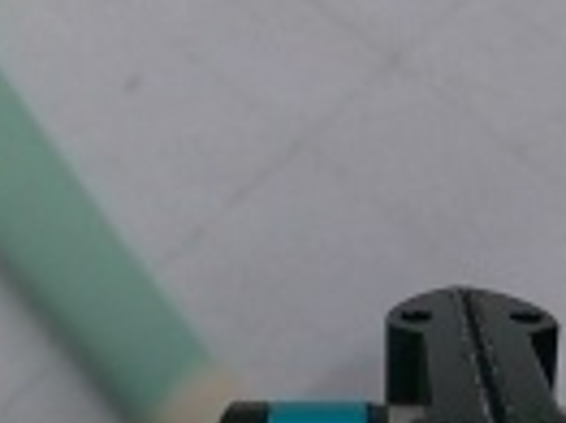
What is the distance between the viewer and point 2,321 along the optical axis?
0.381ft

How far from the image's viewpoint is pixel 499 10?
0.145m

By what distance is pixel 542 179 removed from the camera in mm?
129

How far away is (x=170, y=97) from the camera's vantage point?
0.442ft

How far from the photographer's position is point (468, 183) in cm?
12.8

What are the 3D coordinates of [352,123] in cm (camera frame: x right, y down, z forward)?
(1.0, -1.2, 13.3)

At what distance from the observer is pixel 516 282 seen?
0.120 meters

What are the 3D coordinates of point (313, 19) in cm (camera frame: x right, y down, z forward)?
(0.5, -2.8, 14.3)

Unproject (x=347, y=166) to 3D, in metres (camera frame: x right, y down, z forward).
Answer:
(0.009, -0.006, 0.129)

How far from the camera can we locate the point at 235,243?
12.2cm

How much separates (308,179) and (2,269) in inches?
1.61

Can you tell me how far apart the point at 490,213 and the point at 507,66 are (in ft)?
0.085

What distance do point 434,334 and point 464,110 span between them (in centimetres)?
5.3

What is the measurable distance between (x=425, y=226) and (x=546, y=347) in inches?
1.46

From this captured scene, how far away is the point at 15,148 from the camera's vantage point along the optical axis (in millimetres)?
127

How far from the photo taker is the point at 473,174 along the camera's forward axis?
0.129 meters

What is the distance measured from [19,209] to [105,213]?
0.011 metres

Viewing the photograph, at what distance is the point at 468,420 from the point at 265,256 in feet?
0.166
